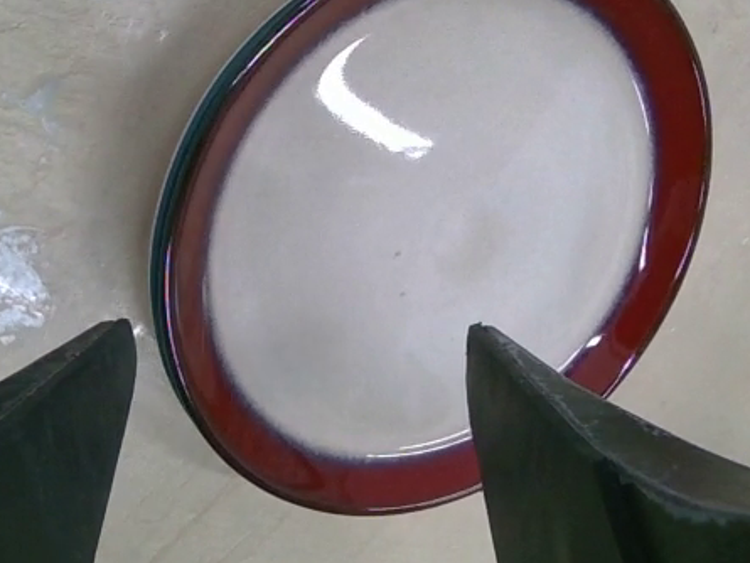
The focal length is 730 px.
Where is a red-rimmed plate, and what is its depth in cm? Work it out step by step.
Position in the image: (437, 177)
Edge pixels: (178, 393), (683, 27)
Size in pixels = √((683 - 178)² + (393 - 27)²) = 624 px
True size ≈ 19.6 cm
Depth = focal length × true size / size in pixels = 730 × 19.6 / 624 = 22.9 cm
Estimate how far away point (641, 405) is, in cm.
36.7
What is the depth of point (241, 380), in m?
0.229
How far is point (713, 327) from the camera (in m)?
0.371
